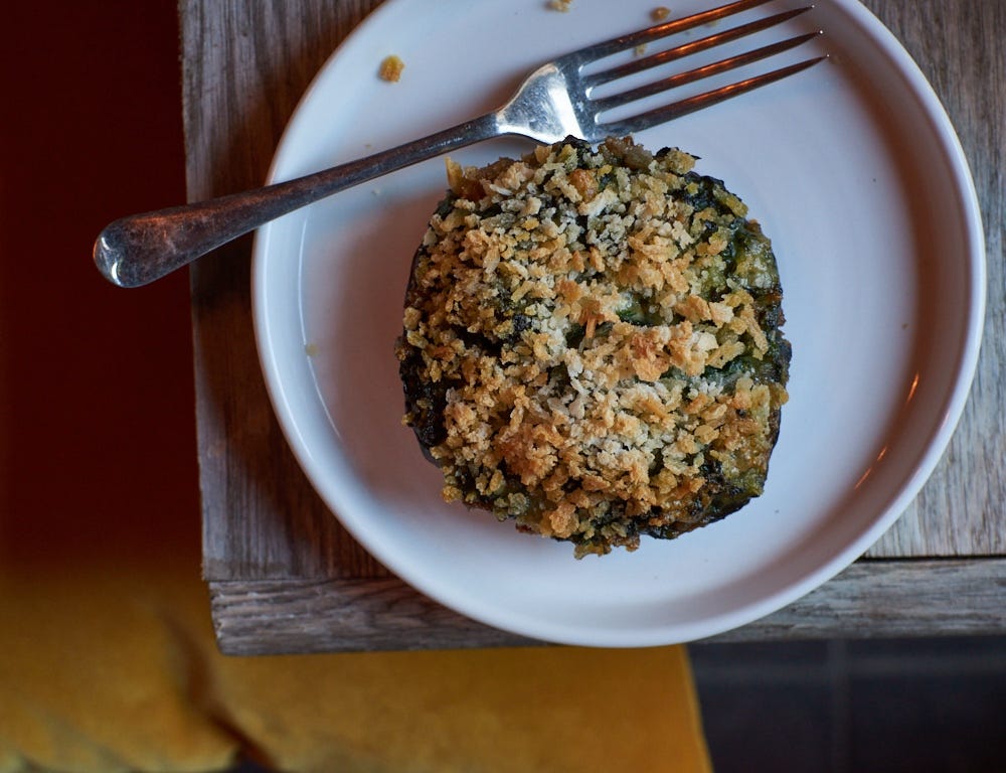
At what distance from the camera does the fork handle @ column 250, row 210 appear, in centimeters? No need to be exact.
Around 37 cm.
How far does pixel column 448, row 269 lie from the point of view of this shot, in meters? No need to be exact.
Depth: 0.36 m.
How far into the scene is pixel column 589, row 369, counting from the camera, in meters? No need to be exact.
The camera is 0.35 m from pixel column 589, row 369.
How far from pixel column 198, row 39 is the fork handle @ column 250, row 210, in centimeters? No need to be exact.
approx 6 cm
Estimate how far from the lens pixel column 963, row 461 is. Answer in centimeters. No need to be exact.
Maybe 40 cm.
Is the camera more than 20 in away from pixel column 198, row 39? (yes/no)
no
